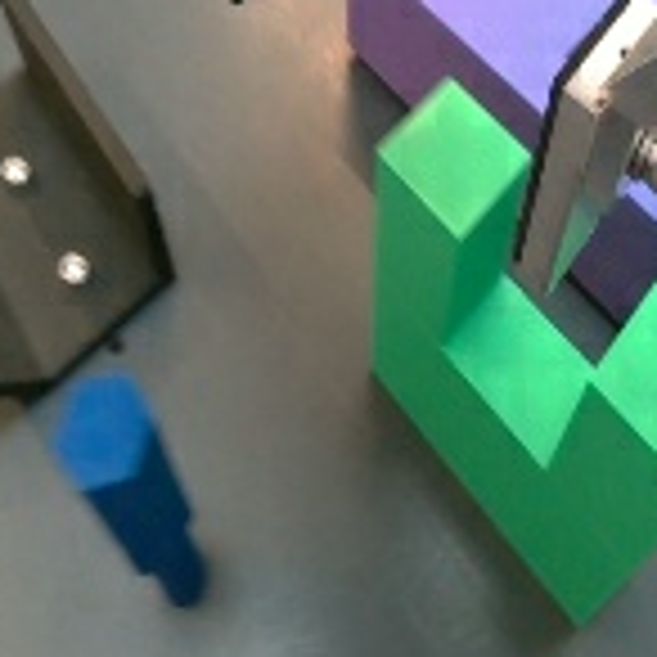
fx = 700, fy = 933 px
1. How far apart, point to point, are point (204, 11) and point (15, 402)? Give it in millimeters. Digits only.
170
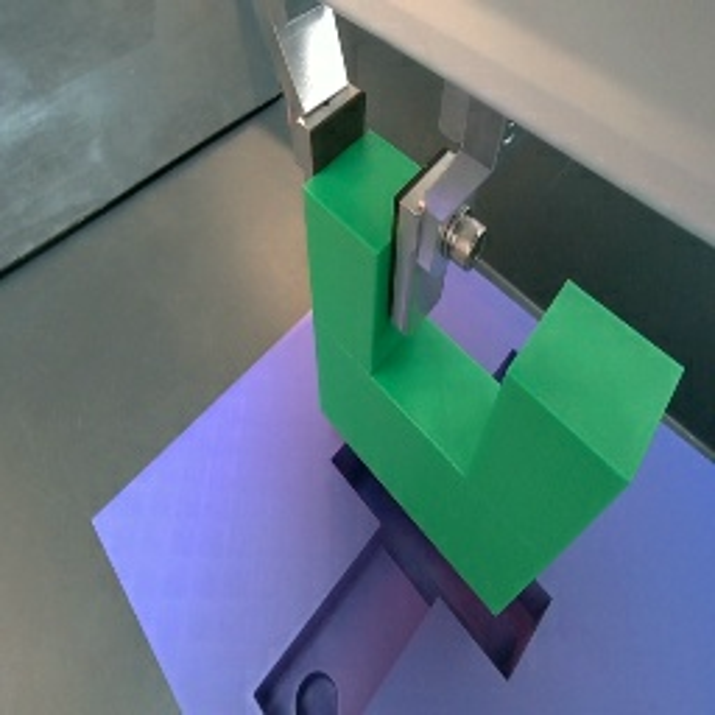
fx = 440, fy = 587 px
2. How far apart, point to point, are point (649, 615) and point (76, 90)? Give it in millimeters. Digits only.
488
